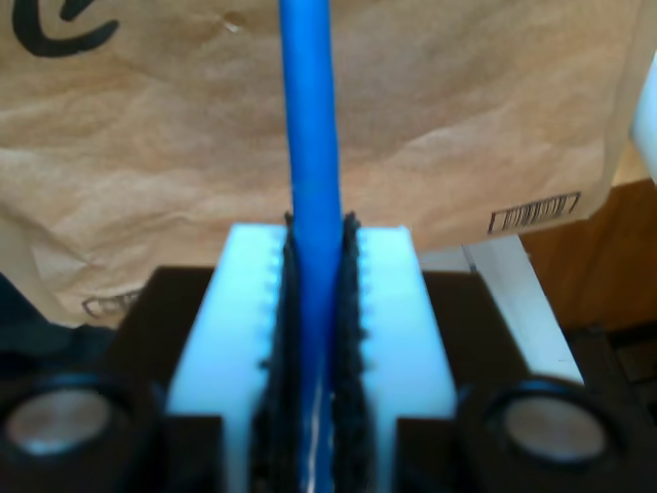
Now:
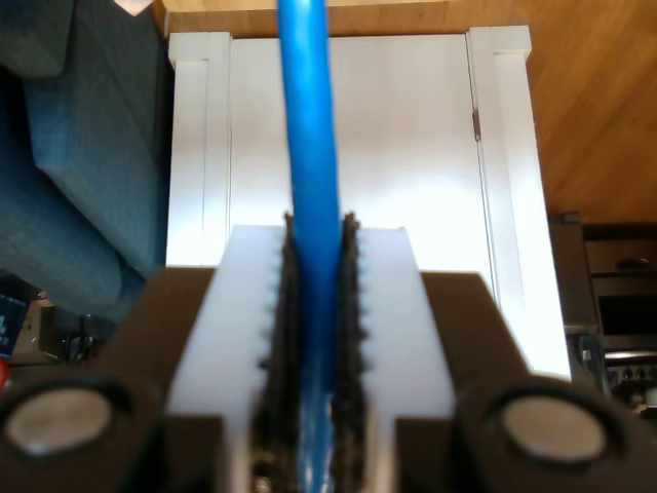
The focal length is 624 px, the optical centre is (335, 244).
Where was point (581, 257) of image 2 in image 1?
[615, 366]
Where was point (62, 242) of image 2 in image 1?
out of view
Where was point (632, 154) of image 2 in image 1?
[635, 260]
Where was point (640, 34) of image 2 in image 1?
hidden
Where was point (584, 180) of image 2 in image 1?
[595, 293]
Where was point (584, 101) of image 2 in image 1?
[573, 225]
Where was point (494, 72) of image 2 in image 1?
hidden
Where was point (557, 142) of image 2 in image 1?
[558, 265]
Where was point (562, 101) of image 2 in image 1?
[551, 230]
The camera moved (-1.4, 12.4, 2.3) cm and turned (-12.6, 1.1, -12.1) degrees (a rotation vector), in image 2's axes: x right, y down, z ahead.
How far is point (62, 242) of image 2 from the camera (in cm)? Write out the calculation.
Same point in image 1: out of view, so can't triangulate
Estimated depth ≈ 128.4 cm
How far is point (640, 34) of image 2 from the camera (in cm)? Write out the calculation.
Same point in image 1: hidden, so can't triangulate
Estimated depth ≈ 195.6 cm
